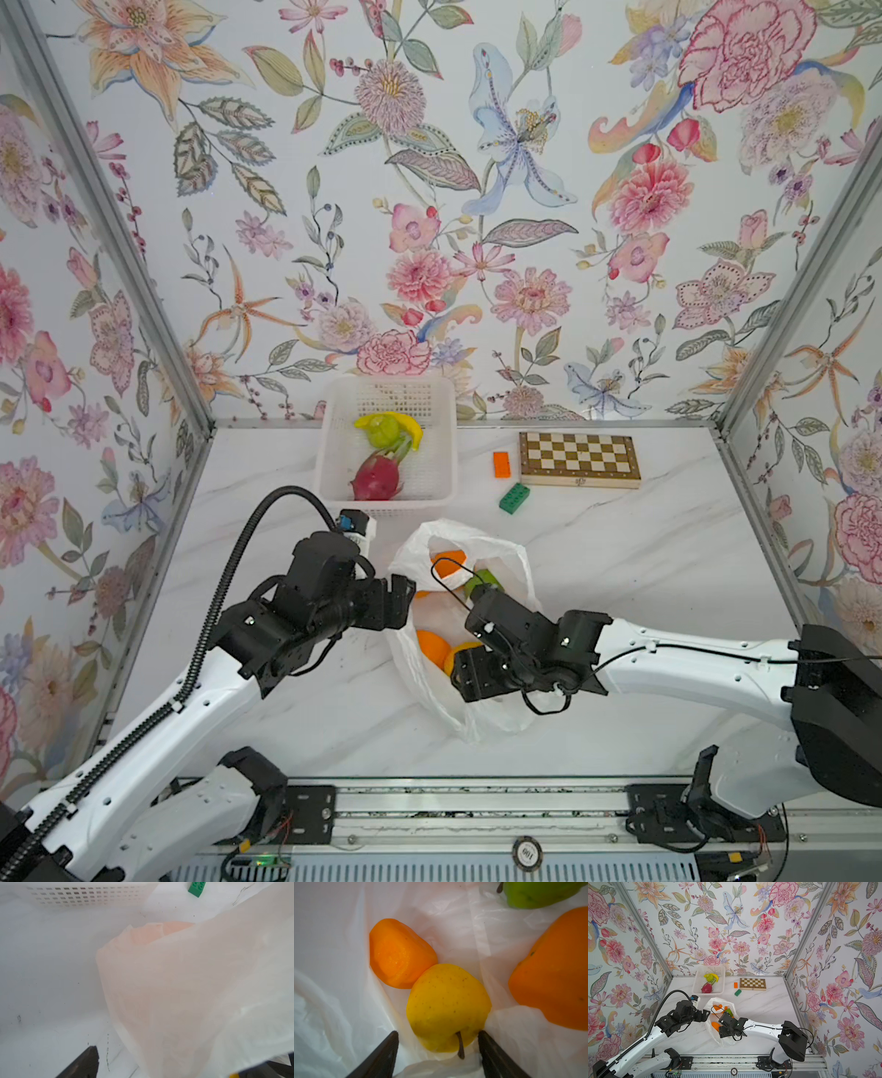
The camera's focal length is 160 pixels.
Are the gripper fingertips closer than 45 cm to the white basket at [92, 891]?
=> yes
